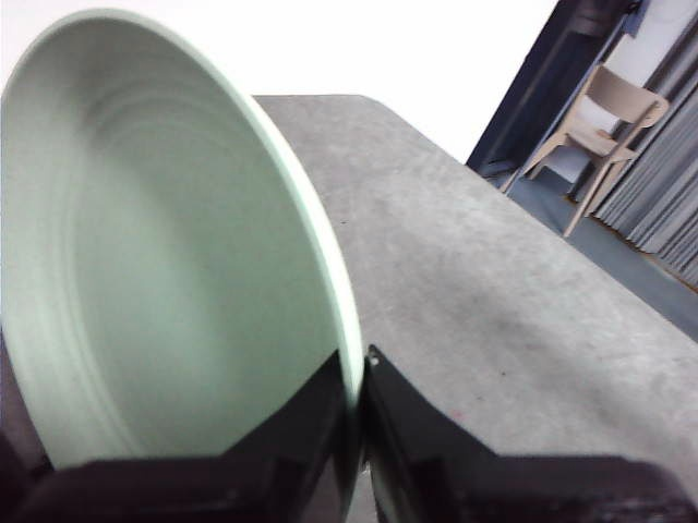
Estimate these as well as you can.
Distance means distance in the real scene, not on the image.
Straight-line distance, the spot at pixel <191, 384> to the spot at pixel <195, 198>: 6.9 cm.
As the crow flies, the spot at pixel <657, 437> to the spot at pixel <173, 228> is 56.6 cm.
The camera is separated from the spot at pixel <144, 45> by 14.0 cm.
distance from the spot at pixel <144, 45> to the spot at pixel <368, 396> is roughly 11.4 cm
